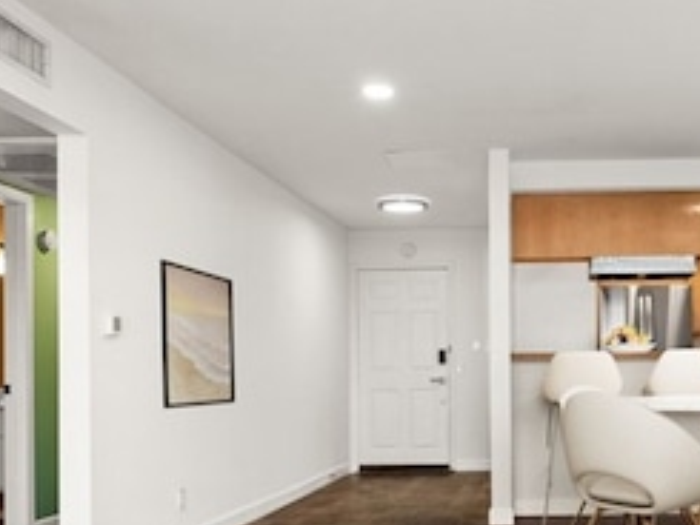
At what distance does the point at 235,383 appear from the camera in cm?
619

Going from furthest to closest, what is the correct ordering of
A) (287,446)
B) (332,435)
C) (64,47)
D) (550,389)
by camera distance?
(332,435)
(287,446)
(550,389)
(64,47)

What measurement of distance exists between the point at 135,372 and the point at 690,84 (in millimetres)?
3380

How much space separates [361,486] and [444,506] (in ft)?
5.02

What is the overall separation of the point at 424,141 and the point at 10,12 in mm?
2591

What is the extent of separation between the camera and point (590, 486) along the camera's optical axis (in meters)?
3.52

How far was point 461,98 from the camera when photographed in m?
4.96

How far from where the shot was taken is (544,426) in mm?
5993

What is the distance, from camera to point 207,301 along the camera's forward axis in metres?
5.78

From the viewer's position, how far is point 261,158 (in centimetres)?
657

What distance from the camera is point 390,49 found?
433cm

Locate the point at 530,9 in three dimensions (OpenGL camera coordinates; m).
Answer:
(0.80, 1.09, -3.76)

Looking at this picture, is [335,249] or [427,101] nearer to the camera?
[427,101]

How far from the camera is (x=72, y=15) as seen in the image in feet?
14.0

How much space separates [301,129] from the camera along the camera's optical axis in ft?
18.9

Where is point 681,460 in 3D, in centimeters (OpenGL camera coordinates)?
(136, -81, -322)

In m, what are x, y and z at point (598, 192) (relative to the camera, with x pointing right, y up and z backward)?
(1.82, 0.52, -6.06)

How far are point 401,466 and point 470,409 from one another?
96cm

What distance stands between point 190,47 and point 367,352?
517 cm

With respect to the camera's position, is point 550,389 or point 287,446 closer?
point 550,389

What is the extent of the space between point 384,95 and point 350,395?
15.6 ft

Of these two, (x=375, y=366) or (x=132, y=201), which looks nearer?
(x=132, y=201)

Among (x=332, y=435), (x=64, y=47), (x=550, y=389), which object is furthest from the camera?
(x=332, y=435)
